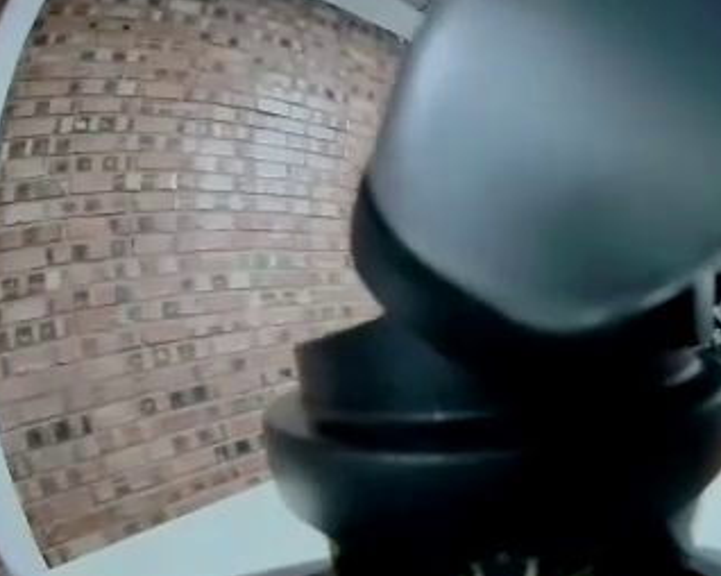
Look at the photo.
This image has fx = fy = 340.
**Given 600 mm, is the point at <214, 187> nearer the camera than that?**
No.

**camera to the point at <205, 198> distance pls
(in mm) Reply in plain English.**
The camera sees the point at <205, 198> at a depth of 1138 mm.

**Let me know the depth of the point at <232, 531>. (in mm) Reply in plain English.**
As far as I can tell, the point at <232, 531> is 346 mm from the camera.

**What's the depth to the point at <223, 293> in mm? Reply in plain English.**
From the lens, the point at <223, 293> is about 1122 mm away.

